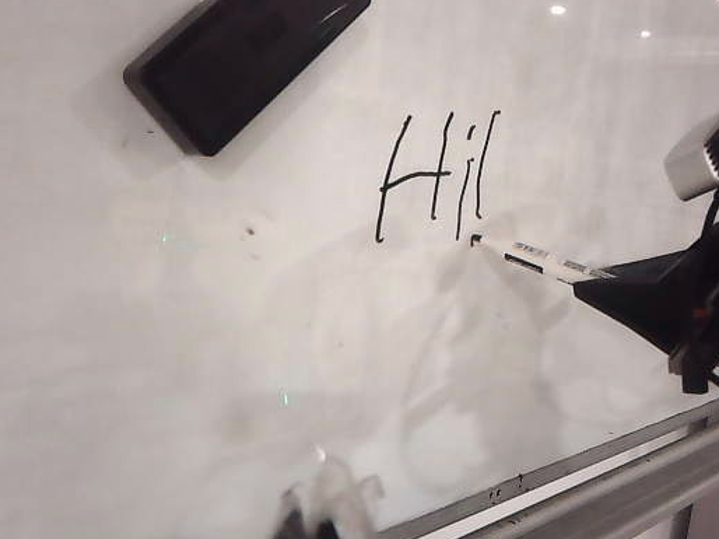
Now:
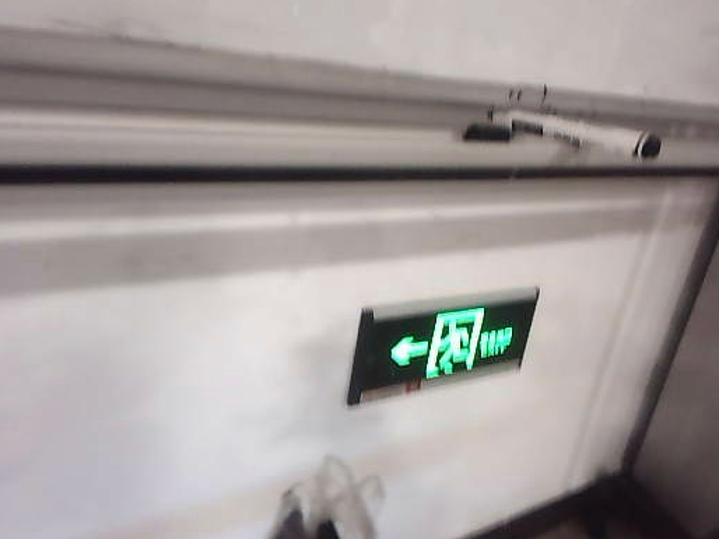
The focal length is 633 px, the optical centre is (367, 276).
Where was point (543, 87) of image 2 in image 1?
[518, 476]
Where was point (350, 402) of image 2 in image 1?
out of view
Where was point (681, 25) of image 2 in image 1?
[633, 374]
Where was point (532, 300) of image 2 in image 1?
hidden
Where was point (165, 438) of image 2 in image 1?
out of view
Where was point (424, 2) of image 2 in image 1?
[408, 468]
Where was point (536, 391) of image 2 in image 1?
out of view
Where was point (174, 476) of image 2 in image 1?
out of view
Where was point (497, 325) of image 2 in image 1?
out of view
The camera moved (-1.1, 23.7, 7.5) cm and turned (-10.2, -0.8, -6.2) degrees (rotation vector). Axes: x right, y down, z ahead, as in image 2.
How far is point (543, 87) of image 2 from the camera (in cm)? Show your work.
In image 1: (518, 476)
Lens distortion: small
With the camera's turn undone = (518, 476) rotated by (10.2, 0.8, 6.2) degrees = (505, 373)
Parallax in y = 373 - 87 = 286 px
Pixels from centre = 373 - 276 = 97 px
Depth = (focal length * move down - pixels from centre * move ahead) / parallax = (633 * 23.7 - 97 * 7.5) / 286 = (15002.1 - 727.5) / 286 = 14274.6 / 286 = 49.9 cm
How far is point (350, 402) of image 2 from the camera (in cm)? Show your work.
In image 1: out of view, so can't triangulate
Depth by eye: about 97.5 cm
